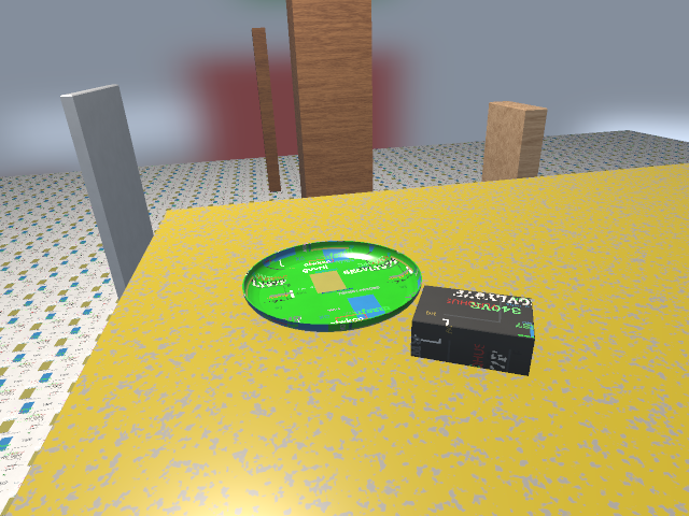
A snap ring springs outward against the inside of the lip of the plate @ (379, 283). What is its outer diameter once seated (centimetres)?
22.2
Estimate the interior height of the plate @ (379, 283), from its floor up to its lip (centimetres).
1.9
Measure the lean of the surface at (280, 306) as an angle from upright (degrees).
90
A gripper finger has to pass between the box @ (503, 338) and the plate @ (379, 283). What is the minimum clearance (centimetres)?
1.2
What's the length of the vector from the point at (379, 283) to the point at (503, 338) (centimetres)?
20.4
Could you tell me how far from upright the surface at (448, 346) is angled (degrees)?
0
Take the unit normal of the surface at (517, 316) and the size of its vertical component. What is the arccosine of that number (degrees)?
0
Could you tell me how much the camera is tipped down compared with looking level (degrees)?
25
